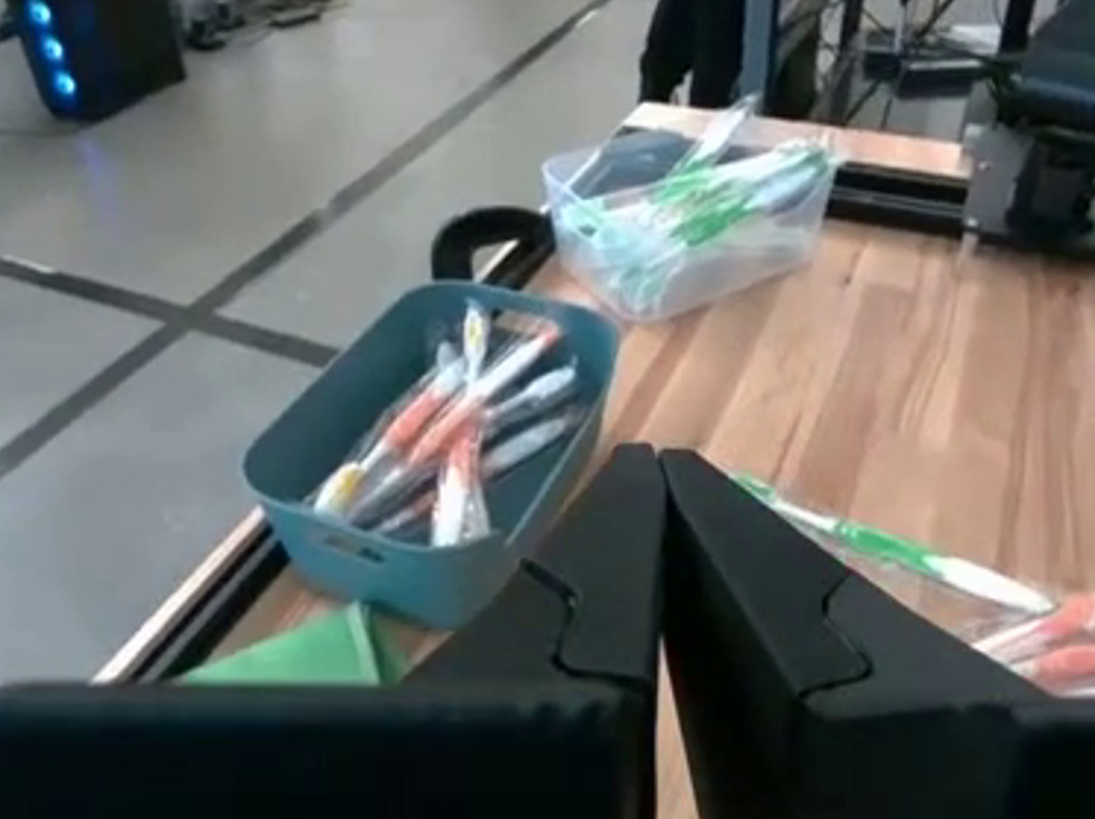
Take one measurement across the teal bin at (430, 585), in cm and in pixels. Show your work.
Real size ≈ 21.5 cm
Edges: (308, 581), (580, 310)
Size in pixels = √((580 − 308)² + (581 − 310)²) = 384 px
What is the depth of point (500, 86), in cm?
335.3
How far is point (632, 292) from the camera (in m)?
0.69
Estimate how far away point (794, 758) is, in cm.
5.9
